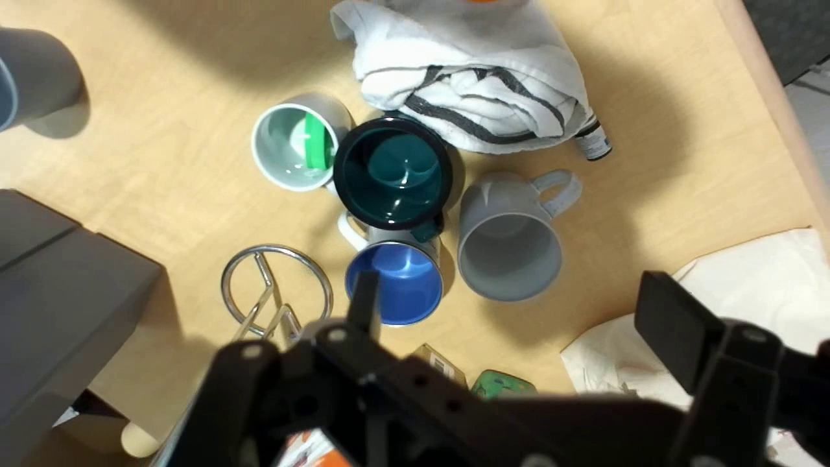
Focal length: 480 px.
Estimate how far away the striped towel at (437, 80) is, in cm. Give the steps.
True size ≈ 18.7 cm
Edges: (356, 80), (583, 80)
Size in the image = 583 - 356 = 227 px
Depth = focal length * true size / size in the image = 480 * 18.7 / 227 = 39.5 cm
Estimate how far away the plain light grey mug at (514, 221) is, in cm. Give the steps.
True size ≈ 12.3 cm
Edges: (494, 300), (526, 179)
Size in the image = sqrt((526 - 494)^2 + (300 - 179)^2) = 125 px
Depth = focal length * true size / size in the image = 480 * 12.3 / 125 = 47.2 cm
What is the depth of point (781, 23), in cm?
93.0
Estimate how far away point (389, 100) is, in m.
0.402
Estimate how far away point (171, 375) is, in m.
0.643
